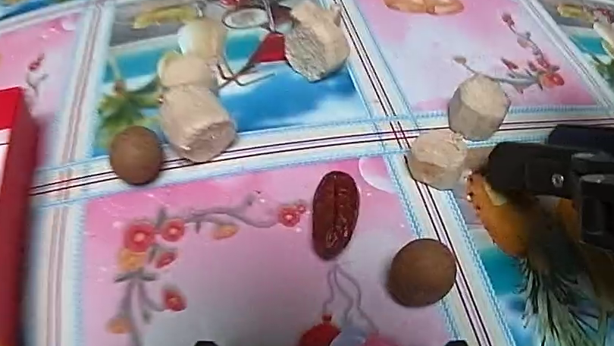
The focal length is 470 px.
Estimate how far from the lens the small brown round fruit located at (x=424, y=267) is. No need to be exact. Don't use digits. one hundred forty-two millimetres
Set the gripper width for the small brown round fruit located at (x=424, y=267): how wide is it? No need to be exact. Don't use digits. twenty-two millimetres
Can you tell how far the date located at (x=335, y=202) is from the camera? No need to be exact. Don't use digits. one hundred fifty-seven millimetres
